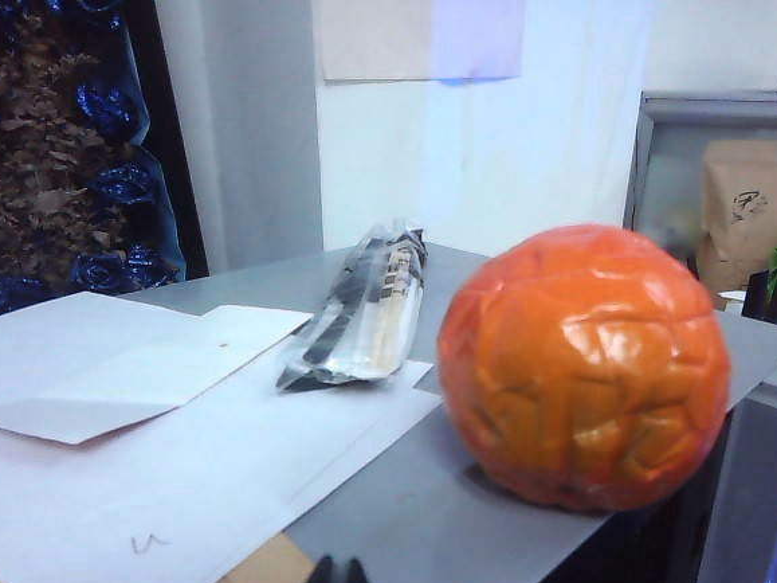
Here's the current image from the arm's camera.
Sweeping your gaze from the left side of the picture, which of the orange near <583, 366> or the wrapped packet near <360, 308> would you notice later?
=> The orange
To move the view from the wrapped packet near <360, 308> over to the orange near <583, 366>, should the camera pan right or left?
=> Right
